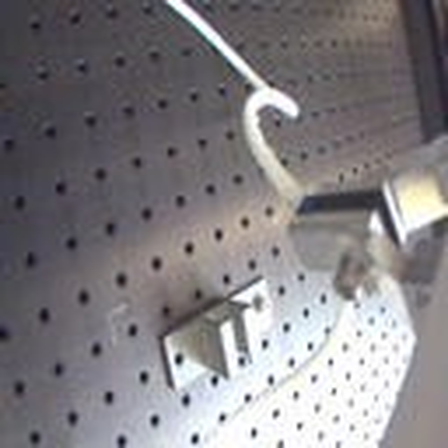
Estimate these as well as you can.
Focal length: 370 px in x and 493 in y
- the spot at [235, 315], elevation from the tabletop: 1.7 centimeters
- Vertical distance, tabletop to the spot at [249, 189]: 0.0 centimeters
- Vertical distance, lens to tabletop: 20.8 centimeters
